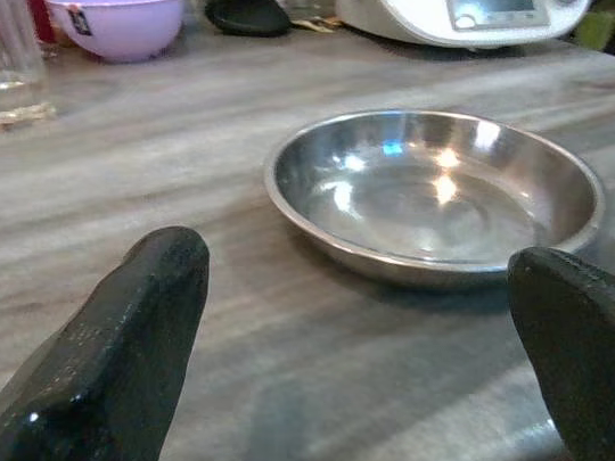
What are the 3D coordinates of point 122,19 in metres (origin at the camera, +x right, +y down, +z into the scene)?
(-0.182, -0.207, 0.459)

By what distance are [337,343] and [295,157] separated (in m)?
0.11

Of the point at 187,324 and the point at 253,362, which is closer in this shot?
the point at 187,324

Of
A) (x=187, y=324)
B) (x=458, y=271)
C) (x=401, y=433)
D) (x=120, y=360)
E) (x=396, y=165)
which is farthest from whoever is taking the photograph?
(x=396, y=165)

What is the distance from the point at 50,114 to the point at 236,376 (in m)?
0.30

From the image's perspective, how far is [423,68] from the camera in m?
0.47

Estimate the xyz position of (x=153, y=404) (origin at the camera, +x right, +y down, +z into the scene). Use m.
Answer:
(-0.024, 0.027, 0.074)

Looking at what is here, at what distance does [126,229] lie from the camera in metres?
0.24

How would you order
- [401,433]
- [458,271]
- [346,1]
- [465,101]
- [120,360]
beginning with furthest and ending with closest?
[346,1]
[465,101]
[458,271]
[401,433]
[120,360]

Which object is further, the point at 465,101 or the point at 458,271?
the point at 465,101

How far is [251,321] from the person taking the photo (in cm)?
18.2

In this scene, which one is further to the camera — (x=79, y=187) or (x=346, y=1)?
(x=346, y=1)

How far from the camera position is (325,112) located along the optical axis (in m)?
0.37

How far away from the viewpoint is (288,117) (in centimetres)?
35.8

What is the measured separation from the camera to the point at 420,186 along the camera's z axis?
9.91 inches

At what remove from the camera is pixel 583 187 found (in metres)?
0.22

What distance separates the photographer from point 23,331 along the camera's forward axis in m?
0.18

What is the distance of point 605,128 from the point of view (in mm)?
334

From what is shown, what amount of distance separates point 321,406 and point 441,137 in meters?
0.17

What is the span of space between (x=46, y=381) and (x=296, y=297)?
0.448 ft

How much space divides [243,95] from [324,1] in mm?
339

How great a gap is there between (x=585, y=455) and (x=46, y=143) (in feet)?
1.18

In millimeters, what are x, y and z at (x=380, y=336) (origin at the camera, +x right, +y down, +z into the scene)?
(28, 40, 173)
